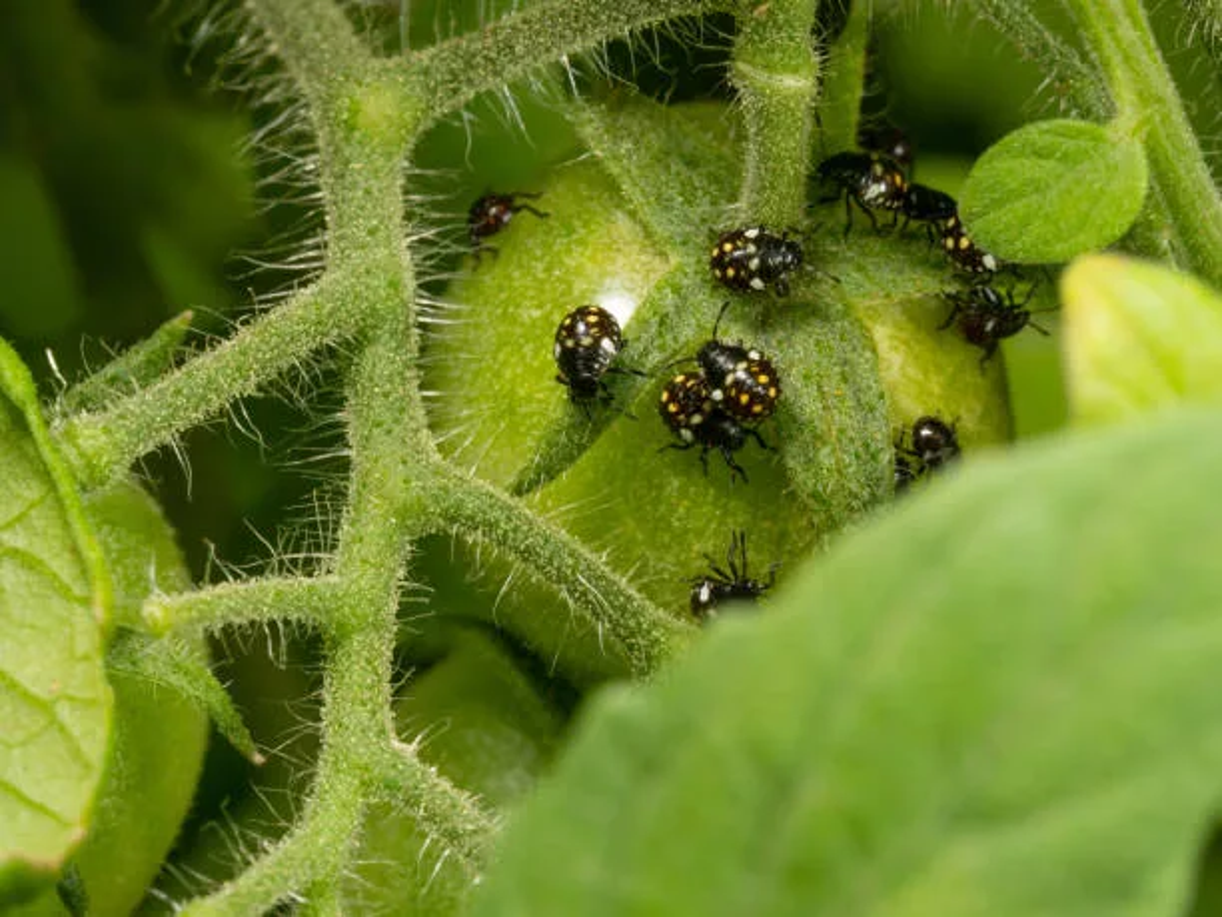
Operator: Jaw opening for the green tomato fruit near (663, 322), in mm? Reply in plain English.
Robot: I'd estimate 33 millimetres.
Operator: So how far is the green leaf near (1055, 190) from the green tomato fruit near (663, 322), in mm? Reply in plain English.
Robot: About 26 millimetres.
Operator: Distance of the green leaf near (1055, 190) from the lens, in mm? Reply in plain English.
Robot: 135 millimetres.
